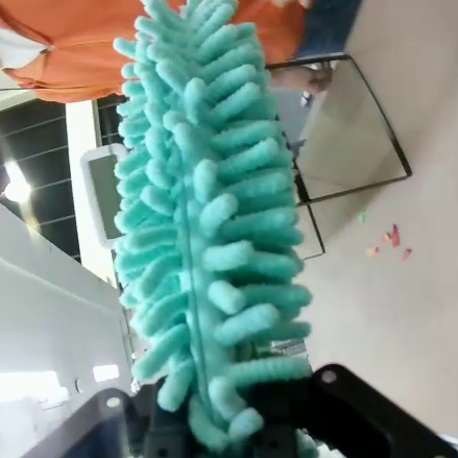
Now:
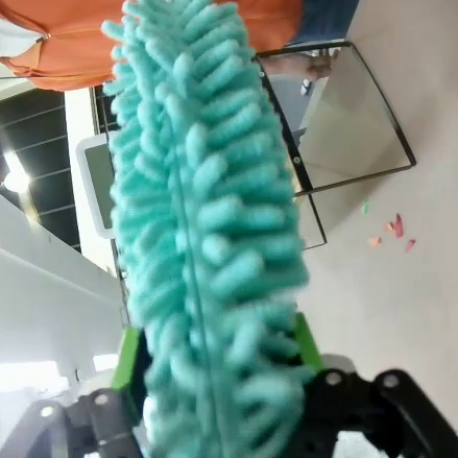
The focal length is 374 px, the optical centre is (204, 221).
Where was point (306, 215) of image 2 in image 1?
[305, 226]
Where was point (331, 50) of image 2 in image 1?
[332, 63]
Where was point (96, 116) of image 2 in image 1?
[98, 126]
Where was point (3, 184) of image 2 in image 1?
[4, 193]
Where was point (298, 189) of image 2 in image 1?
[297, 200]
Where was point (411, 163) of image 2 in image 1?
[407, 174]
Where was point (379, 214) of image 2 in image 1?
[376, 224]
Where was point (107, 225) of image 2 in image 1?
[109, 236]
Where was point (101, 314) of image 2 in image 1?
[101, 325]
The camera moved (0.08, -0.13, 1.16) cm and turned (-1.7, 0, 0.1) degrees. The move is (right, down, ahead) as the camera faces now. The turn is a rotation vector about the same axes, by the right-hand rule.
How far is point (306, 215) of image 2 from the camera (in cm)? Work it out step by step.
In image 1: (305, 226)
Lens distortion: small
Corrected for the turn = (305, 226) rotated by (1.7, 0, -0.1) degrees = (305, 215)
Disparity in x = 305 − 306 = -1 px, too small to triangulate
Depth by eye ≈ 89.2 cm
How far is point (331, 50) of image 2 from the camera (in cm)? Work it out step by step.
In image 1: (332, 63)
Lens distortion: too large to triangulate
Depth by eye ≈ 50.9 cm
